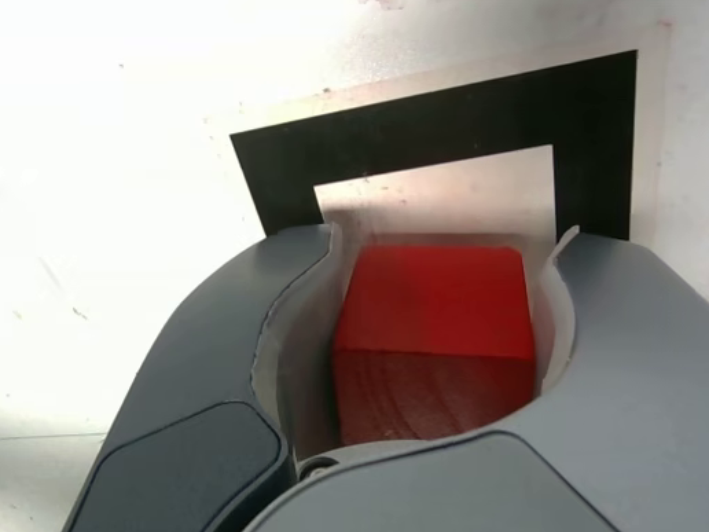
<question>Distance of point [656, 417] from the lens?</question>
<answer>approximately 6.4 cm</answer>
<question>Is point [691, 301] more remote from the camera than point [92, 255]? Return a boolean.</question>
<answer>false</answer>
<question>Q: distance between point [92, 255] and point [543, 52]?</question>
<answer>approximately 14.1 cm</answer>
